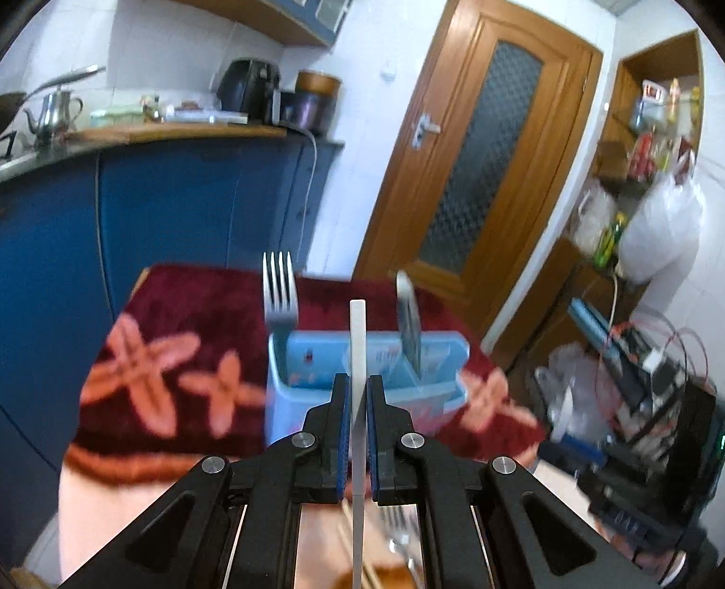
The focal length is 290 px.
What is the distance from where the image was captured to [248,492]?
0.200 ft

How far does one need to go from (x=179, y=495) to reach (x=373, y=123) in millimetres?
1553

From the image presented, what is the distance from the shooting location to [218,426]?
0.759 feet

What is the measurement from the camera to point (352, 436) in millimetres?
114

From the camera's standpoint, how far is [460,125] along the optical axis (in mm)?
1134

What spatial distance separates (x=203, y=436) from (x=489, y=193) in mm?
1443

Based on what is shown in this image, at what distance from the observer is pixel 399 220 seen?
4.601 feet

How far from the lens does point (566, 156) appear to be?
1076 mm

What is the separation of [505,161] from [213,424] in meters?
1.47

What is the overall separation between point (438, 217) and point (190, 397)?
1.34 metres

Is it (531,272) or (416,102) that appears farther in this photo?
(531,272)

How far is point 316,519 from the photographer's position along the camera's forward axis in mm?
185

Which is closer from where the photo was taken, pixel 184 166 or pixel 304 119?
pixel 184 166

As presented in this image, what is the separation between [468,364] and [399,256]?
43.56 inches

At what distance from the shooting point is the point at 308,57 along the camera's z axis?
3.891 feet

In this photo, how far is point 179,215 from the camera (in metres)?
0.61

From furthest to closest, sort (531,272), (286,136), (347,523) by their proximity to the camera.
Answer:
1. (531,272)
2. (286,136)
3. (347,523)

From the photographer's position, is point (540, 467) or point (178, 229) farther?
point (178, 229)

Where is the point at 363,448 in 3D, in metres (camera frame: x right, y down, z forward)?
(0.000, 0.066, 0.113)

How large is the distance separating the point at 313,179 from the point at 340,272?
600mm

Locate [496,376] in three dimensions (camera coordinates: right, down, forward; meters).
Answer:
(0.215, 0.129, 0.423)

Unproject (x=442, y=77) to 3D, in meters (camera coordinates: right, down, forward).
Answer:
(0.365, -0.999, 1.033)

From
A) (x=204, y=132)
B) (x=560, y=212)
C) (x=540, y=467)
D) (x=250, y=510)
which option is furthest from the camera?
(x=560, y=212)
